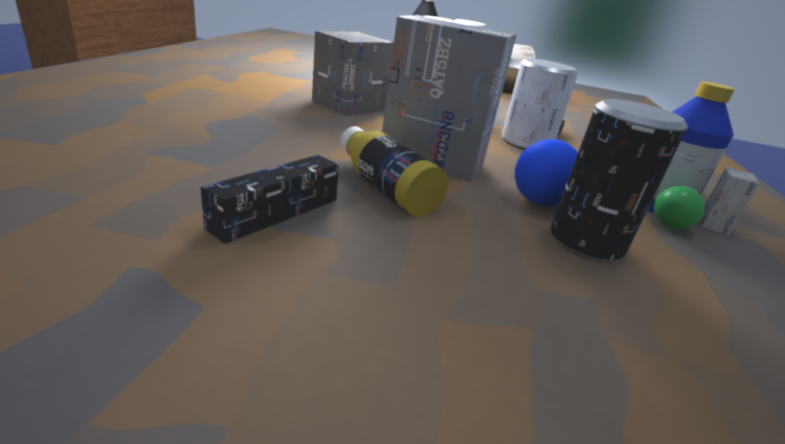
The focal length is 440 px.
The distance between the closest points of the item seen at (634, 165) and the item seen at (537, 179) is 1.2 cm.
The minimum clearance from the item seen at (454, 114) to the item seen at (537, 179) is 4.1 cm.
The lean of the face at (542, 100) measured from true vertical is 0°.
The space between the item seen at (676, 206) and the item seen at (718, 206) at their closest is 1.7 cm.
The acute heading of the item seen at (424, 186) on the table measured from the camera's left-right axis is 55°.
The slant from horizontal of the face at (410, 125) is 90°.
